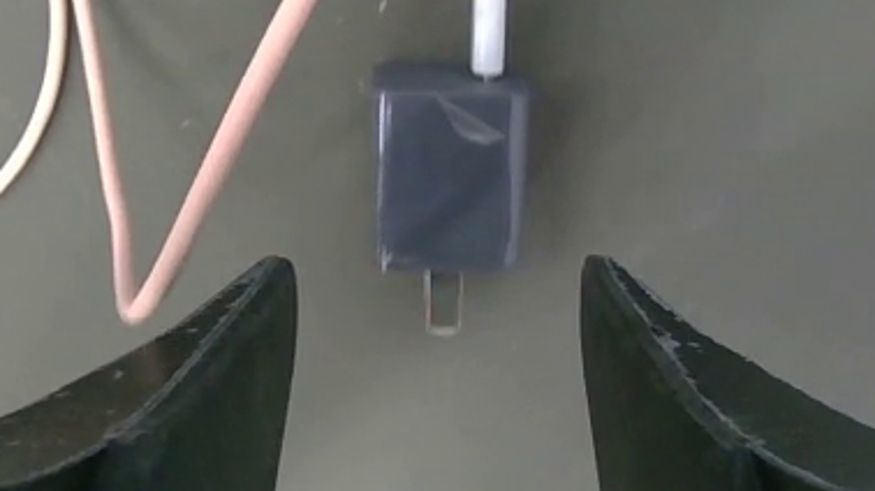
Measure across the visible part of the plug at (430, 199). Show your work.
Physical size ≈ 2.5 cm
Edges: (378, 199), (521, 199)
Size in pixels = 521 − 378 = 143 px
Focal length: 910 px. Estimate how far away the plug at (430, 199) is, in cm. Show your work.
Distance from the camera = focal length × physical size / size in pixels = 910 × 2.5 / 143 = 15.9 cm
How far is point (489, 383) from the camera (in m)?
0.20
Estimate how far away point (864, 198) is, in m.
0.19
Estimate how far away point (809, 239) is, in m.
0.20
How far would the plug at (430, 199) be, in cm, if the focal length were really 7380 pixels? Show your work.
Distance from the camera = focal length × physical size / size in pixels = 7380 × 2.5 / 143 = 129.0 cm
